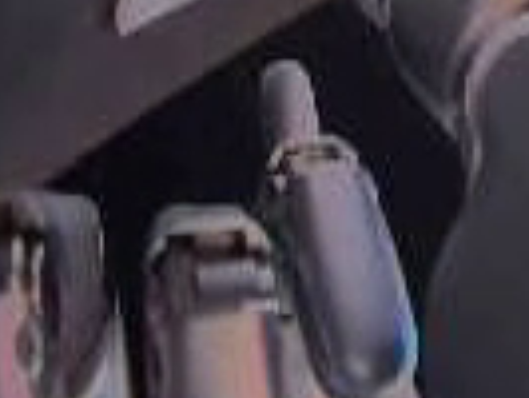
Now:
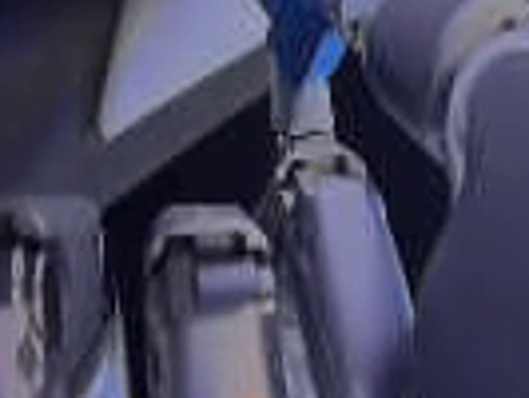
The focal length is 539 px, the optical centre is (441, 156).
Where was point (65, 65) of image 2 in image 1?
out of view
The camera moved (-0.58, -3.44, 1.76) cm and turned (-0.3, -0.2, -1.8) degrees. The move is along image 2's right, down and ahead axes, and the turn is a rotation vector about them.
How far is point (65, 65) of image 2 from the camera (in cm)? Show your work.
In image 1: out of view, so can't triangulate
Estimated depth ≈ 11.7 cm
